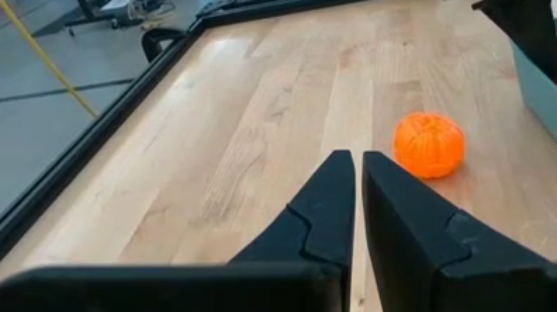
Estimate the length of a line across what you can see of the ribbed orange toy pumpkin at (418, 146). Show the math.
Real size ≈ 5.1 cm
Opposite edges: (393, 146), (464, 146)
Size in pixels = 464 - 393 = 71 px
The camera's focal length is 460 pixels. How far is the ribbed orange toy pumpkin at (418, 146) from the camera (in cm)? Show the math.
Depth = focal length · real size / size in pixels = 460 · 5.1 / 71 = 33.0 cm
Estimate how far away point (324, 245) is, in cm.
6.3
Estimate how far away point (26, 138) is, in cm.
263.7
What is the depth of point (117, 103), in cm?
56.9
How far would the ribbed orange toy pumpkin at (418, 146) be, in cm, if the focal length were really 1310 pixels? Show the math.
Depth = focal length · real size / size in pixels = 1310 · 5.1 / 71 = 94.1 cm
